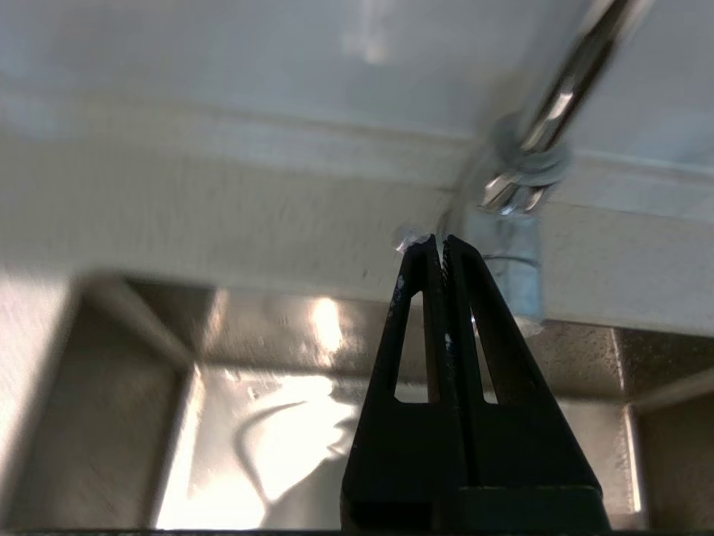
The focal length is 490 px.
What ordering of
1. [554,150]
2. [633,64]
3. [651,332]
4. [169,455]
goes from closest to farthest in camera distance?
[554,150], [633,64], [651,332], [169,455]

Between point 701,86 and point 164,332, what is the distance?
0.439 meters

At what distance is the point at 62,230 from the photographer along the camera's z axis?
0.347m

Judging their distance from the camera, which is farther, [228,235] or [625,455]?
[625,455]

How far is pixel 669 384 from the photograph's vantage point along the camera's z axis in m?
0.423

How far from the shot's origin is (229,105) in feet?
1.107

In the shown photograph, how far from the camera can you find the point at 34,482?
1.003 ft

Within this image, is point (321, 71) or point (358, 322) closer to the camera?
point (321, 71)

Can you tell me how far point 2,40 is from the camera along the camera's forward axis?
0.303m

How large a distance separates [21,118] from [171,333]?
196mm

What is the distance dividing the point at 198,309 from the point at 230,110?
0.496 feet

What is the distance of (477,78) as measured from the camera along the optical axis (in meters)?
0.284

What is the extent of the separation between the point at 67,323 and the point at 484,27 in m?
0.312

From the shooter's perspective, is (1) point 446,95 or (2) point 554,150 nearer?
(2) point 554,150

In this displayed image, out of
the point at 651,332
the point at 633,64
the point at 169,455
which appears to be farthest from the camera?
the point at 169,455

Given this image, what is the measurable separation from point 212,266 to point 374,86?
16.3 cm

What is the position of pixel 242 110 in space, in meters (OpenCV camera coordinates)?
(-0.077, -0.108, 0.340)

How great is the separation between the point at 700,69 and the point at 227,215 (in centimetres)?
31.3

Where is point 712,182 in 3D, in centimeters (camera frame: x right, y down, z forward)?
(27.0, -6.5, 34.2)

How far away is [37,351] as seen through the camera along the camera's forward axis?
12.49 inches

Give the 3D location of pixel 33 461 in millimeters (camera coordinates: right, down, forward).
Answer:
(-193, 117, 305)

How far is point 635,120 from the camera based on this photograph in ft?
0.988

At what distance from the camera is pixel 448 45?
266 millimetres
